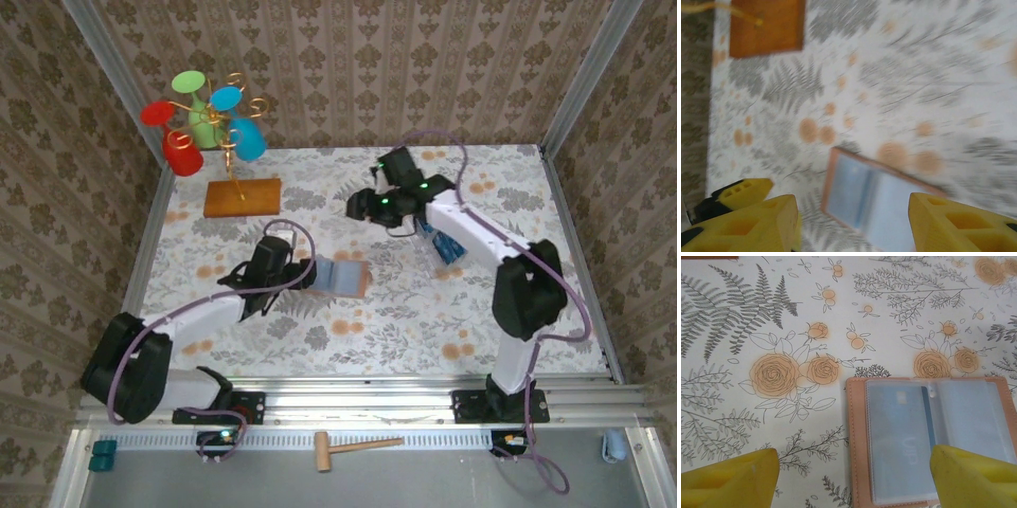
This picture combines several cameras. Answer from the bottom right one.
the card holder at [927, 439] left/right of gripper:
right
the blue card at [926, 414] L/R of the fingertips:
right
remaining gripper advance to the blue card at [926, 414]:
7.5 cm
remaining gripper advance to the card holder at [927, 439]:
6.1 cm
